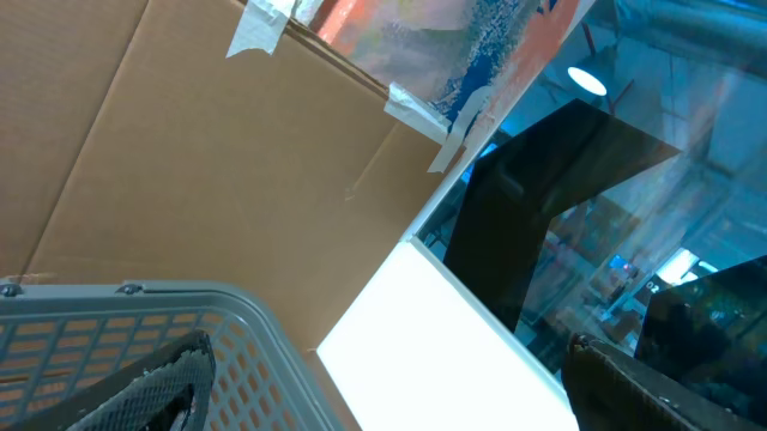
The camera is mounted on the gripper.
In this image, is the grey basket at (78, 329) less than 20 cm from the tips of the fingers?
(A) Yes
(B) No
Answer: (B) No
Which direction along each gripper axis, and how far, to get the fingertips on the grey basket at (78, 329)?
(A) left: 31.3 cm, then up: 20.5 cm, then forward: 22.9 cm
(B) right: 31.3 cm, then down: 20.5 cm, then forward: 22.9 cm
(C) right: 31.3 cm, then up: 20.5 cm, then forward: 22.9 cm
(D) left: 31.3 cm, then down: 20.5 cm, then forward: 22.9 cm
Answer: (D) left: 31.3 cm, then down: 20.5 cm, then forward: 22.9 cm
